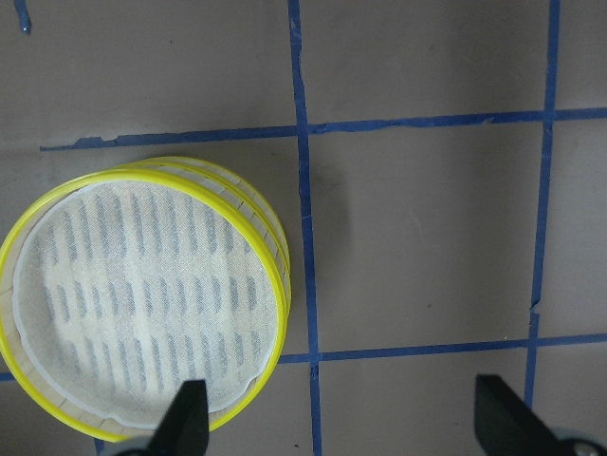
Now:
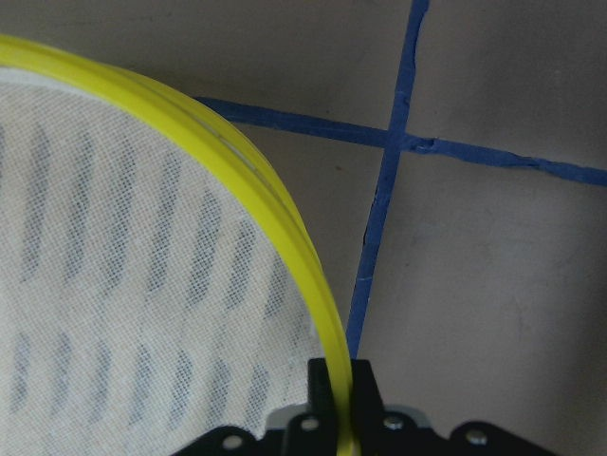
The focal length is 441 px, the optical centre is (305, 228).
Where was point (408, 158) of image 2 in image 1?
[313, 138]
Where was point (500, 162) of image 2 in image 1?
[373, 127]
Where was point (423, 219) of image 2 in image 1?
[333, 173]
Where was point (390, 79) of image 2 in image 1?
[290, 95]
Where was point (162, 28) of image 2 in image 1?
[157, 100]
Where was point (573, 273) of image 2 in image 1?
[445, 186]
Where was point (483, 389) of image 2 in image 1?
[405, 274]
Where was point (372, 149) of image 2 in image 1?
[290, 138]
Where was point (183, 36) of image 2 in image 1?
[169, 101]
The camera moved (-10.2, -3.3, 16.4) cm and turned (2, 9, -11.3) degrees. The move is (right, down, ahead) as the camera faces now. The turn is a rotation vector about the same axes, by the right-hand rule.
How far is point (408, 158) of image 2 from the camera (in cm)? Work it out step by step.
Same point in image 1: (313, 138)
Lens distortion: small
With the camera's turn undone = (313, 138) rotated by (-2, -9, 11.3) degrees = (260, 150)
Parallax in x = 260 - 408 = -148 px
Pixels from centre = 260 - 305 = -45 px
Depth = (focal length · move right - pixels from centre · move ahead) / parallax = (441 · (-10.2) - (-45) · 16.4) / (-148) = (-4498.2 - (-738)) / (-148) = -3760.2 / (-148) = 25.4 cm
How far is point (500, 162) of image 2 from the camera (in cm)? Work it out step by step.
Same point in image 1: (373, 127)
Lens distortion: small
With the camera's turn undone = (373, 127) rotated by (-2, -9, 11.3) degrees = (320, 153)
Parallax in x = 320 - 500 = -180 px
Pixels from centre = 320 - 305 = 15 px
Depth = (focal length · move right - pixels from centre · move ahead) / parallax = (441 · (-10.2) - 15 · 16.4) / (-180) = (-4498.2 - 246) / (-180) = -4744.2 / (-180) = 26.4 cm
